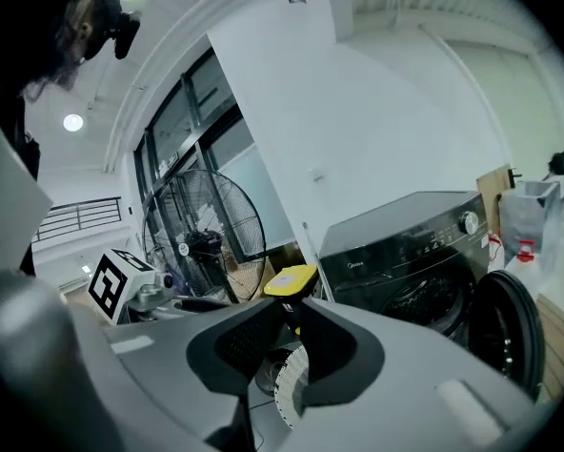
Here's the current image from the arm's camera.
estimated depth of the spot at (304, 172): 1.111 metres
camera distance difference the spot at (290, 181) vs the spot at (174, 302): 1.027 metres
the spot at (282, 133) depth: 1.106 metres
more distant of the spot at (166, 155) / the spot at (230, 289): the spot at (166, 155)
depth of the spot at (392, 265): 0.340 metres
